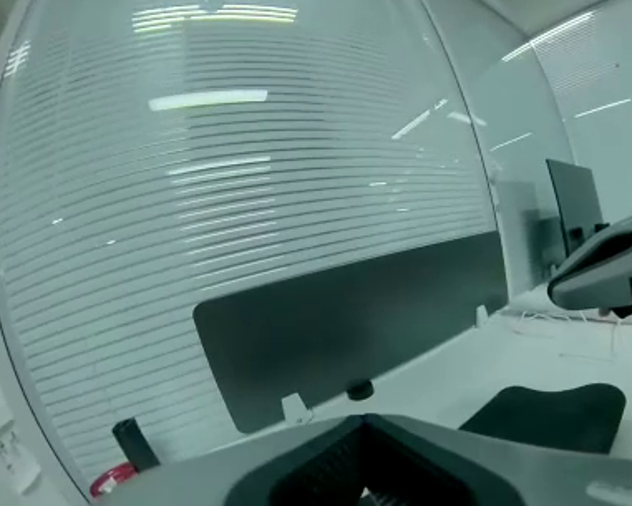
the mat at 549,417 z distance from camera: 0.197 meters
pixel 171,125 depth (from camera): 0.418 meters
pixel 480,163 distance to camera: 0.688 meters
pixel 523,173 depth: 0.802 meters
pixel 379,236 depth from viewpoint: 0.526 meters
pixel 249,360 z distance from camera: 0.381 meters
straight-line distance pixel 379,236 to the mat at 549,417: 0.445 meters
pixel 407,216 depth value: 0.559 meters
